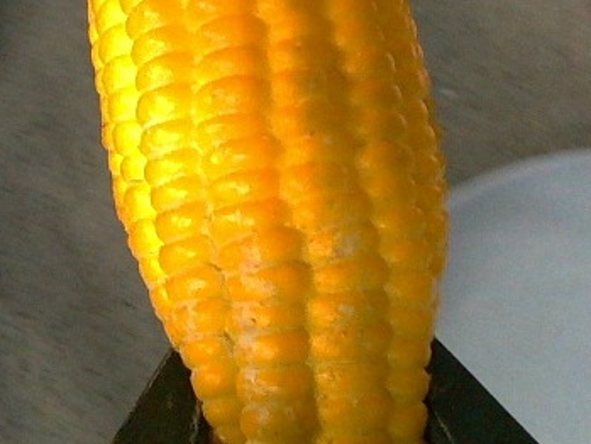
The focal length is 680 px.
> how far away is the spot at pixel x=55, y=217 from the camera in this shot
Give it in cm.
26.3 cm
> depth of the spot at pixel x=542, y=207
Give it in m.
0.222 m
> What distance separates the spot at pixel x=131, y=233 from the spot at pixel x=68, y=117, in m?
0.218 m
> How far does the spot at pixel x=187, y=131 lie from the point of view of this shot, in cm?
7.5 cm
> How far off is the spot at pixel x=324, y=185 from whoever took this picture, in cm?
7.4 cm
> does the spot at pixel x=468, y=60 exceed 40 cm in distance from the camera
no
